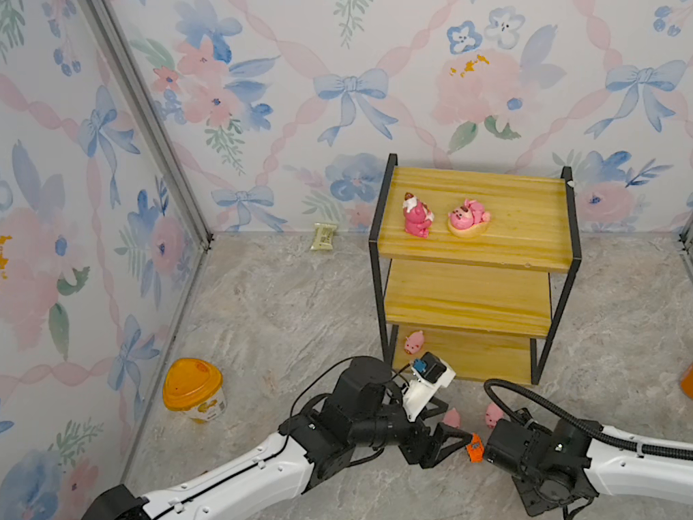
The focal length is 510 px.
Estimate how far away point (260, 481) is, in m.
0.539
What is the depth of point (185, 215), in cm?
117.6
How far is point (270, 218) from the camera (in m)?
1.225
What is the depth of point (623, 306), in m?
1.097
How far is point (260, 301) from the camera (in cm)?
110.9
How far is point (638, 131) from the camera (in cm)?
104.0
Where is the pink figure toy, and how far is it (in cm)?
(418, 218), 71.7 cm
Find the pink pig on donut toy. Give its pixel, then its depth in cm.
(466, 220), 72.9 cm
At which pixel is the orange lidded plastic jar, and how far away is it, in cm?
(193, 386), 85.3 cm
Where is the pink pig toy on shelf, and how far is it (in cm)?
(413, 342), 100.0 cm
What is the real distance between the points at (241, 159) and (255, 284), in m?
0.274
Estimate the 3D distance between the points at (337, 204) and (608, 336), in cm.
66.9
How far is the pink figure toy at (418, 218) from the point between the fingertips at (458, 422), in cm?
31.7
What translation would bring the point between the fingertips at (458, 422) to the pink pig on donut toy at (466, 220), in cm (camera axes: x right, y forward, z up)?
0.8, -5.5, 30.2
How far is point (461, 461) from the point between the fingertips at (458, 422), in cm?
14.5
